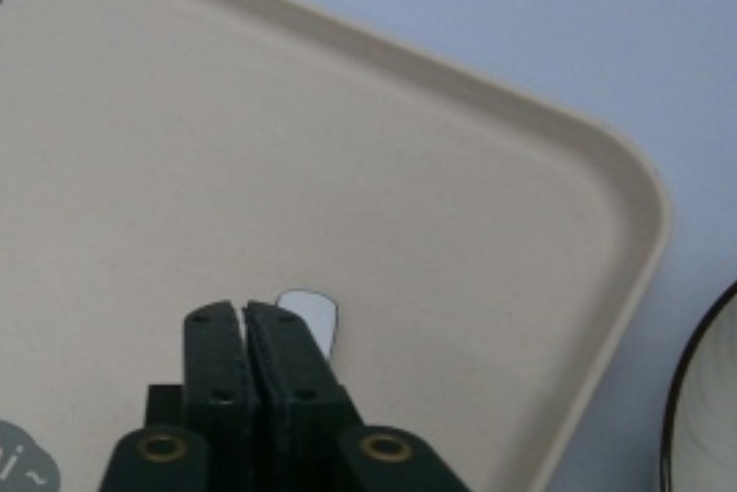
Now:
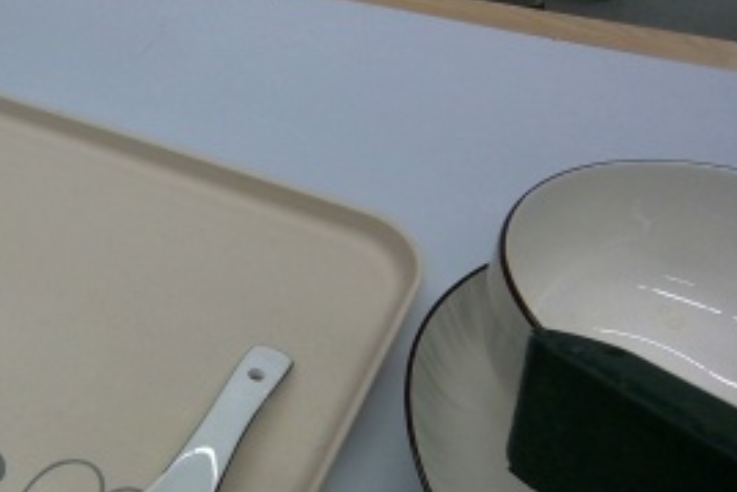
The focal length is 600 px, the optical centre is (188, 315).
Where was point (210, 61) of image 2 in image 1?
out of view
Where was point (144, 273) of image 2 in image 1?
[245, 195]
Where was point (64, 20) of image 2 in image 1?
out of view
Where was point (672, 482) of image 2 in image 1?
on the gripper
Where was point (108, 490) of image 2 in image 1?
out of view
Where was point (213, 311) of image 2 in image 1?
[342, 263]
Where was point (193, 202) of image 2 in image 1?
[315, 83]
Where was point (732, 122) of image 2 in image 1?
out of view
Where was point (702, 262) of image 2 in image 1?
out of view
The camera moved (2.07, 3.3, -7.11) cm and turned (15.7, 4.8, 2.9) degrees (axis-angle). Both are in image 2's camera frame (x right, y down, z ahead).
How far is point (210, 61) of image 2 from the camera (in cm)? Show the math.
Same point in image 1: out of view, so can't triangulate
Estimated depth: about 39.1 cm
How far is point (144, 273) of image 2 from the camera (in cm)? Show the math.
Same point in image 1: (245, 195)
Lens distortion: small
With the camera's turn undone = (245, 195) rotated by (-15.7, -4.8, -2.9) degrees = (192, 360)
Parallax in y = 360 - 273 = 87 px
Pixels from centre = 360 - 315 = 45 px
Depth = (focal length * move down - pixels from centre * move ahead) / parallax = (600 * 3.3 - 45 * (-7.11)) / 87 = (1980 - (-319.95)) / 87 = 2299.95 / 87 = 26.4 cm
